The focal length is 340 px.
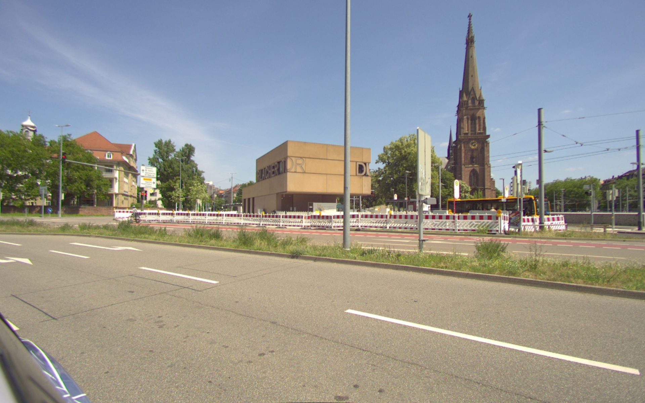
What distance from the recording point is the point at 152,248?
41.1ft

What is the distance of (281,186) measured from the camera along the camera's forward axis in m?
32.5

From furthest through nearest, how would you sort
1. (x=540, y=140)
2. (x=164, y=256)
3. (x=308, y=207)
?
(x=308, y=207) → (x=540, y=140) → (x=164, y=256)

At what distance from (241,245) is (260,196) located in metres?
29.6

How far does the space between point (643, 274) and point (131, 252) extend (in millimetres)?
13468

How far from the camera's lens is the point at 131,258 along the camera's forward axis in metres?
10.0

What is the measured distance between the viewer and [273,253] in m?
9.83

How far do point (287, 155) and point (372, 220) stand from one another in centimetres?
1218

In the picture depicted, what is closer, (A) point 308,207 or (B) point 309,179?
(B) point 309,179

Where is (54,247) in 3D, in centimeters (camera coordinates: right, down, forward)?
(-1024, 178, 1306)

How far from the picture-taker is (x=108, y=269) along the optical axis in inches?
327

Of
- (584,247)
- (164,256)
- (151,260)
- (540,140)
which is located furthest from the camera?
(540,140)

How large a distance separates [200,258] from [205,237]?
439 centimetres

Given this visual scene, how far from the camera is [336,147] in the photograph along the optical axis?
33.2 metres

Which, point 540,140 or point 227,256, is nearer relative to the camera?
point 227,256

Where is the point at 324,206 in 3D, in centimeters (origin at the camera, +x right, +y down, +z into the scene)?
(69, 62, 3329)

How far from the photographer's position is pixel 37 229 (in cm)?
2000

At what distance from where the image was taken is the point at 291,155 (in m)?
31.2

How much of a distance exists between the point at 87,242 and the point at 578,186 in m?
32.6

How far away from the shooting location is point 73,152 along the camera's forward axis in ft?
261

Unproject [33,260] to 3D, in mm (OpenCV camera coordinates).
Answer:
(-8413, 1724, 9937)

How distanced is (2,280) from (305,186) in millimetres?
25475

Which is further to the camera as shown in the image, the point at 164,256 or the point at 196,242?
the point at 196,242
